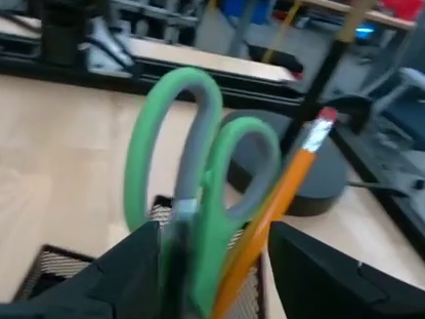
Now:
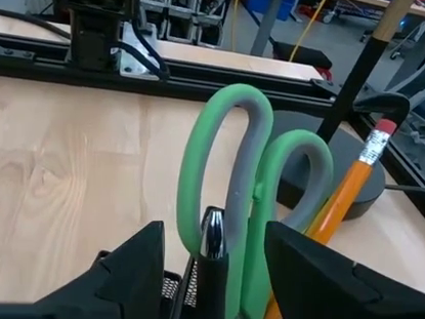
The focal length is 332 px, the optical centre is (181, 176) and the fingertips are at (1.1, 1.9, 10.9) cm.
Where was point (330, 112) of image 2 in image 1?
[297, 111]
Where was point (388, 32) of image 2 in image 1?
[349, 35]
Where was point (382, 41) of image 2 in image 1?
[341, 42]
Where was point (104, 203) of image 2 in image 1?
[70, 199]
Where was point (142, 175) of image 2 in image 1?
[111, 171]
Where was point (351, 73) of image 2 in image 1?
[318, 74]
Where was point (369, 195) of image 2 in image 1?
[330, 190]
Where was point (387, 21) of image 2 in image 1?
[348, 22]
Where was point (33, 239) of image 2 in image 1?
out of view
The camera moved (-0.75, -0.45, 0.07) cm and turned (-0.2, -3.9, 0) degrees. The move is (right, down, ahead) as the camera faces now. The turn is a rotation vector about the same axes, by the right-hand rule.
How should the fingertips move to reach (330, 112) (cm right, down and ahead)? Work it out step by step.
Match in image 1: (297, 111)
Lens distortion: small
Without the rotation = (297, 111) rotated by (0.2, 3.9, 0) degrees = (323, 108)
Shift in x = 323 − 330 = -7 px, too small to triangulate
Depth by eye ≈ 32.2 cm
Right of the camera = (x − centre x) × depth / focal length = (330 − 181) × 32.2 / 332 = 14.5 cm
Down from the camera = (y − centre y) × depth / focal length = (112 − 176) × 32.2 / 332 = -6.2 cm
Offset = (right, down, depth) − fingertips = (14.5, -6.2, 32.2) − (1.1, 1.9, 10.9) = (13.4, -8.1, 21.3) cm
Between the fingers? no
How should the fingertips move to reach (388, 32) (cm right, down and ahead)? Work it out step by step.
Match in image 1: (349, 35)
Lens distortion: small
Without the rotation = (349, 35) rotated by (0.2, 3.9, 0) degrees = (379, 28)
Shift in x = 379 − 388 = -9 px, too small to triangulate
Depth by eye ≈ 26.7 cm
Right of the camera ≈ 16.8 cm
Down from the camera ≈ -11.7 cm
Offset = (right, down, depth) − fingertips = (16.8, -11.7, 26.7) − (1.1, 1.9, 10.9) = (15.7, -13.6, 15.8) cm
Between the fingers? no
